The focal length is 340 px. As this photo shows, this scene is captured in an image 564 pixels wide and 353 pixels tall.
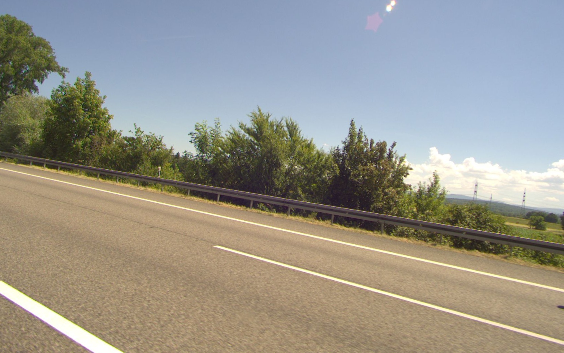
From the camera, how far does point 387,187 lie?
1598 cm

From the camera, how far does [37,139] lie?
31502 millimetres

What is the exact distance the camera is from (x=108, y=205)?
10903 mm

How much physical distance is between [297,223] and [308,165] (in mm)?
7239

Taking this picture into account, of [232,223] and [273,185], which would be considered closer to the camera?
[232,223]

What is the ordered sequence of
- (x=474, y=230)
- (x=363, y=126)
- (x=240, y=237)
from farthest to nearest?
(x=363, y=126)
(x=474, y=230)
(x=240, y=237)

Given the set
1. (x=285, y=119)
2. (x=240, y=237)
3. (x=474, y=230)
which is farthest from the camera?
(x=285, y=119)

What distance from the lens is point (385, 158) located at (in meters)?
15.7

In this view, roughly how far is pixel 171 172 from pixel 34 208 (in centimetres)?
1769

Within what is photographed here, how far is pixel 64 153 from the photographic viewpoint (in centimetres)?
2829

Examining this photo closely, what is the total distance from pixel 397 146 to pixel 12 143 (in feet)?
115

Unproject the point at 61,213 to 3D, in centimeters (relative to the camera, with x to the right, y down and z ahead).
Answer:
(-552, 88, 842)

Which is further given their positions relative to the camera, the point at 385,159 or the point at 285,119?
the point at 285,119

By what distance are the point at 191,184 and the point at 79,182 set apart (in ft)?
22.8

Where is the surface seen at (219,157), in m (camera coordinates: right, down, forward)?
(-3.67, -1.10, 20.00)

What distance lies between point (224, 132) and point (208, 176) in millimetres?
3186

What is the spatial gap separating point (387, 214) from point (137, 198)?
10725 millimetres

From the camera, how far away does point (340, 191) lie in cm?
1597

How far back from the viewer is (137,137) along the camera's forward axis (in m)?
24.5

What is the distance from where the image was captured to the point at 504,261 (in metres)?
10.3

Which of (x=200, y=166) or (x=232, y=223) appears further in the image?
(x=200, y=166)

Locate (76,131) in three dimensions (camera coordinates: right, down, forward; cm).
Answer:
(-1665, -352, 2744)

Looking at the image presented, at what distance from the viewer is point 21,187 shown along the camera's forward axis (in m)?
12.8
